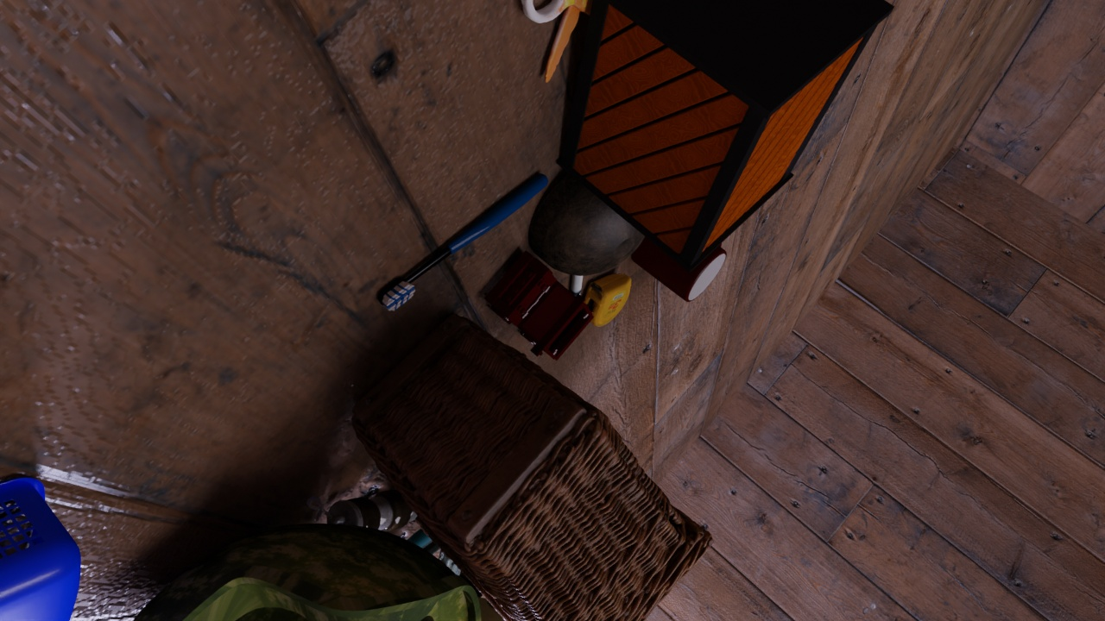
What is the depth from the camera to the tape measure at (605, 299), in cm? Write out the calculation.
Opposite edges: (607, 274), (607, 324)
Actual size across the line of sight ~ 5.7 cm
Size in the image = 324 - 274 = 50 px
Focal length ~ 790 px
Distance from the camera = focal length * actual size / size in the image = 790 * 5.7 / 50 = 90.1 cm
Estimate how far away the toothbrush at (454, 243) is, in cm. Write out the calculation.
Opposite edges: (382, 304), (546, 176)
Actual size across the line of sight ~ 15.5 cm
Size in the image = sqrt((546 - 382)**2 + (304 - 176)**2) = 208 px
Distance from the camera = focal length * actual size / size in the image = 790 * 15.5 / 208 = 58.9 cm
